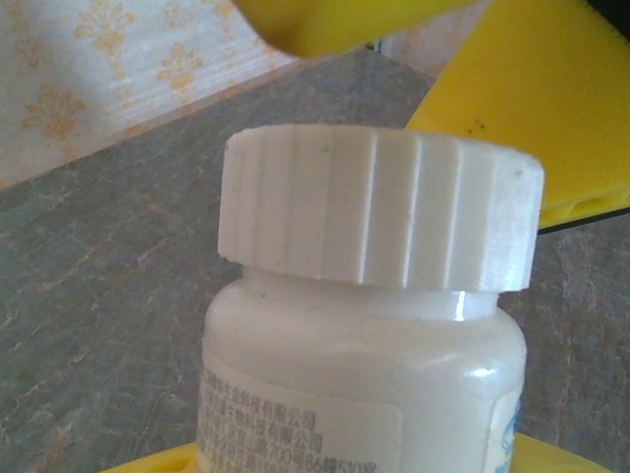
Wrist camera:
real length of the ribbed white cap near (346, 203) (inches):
1.7
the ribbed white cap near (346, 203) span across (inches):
0.7
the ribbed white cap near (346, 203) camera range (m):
0.056
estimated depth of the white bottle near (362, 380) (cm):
5.6
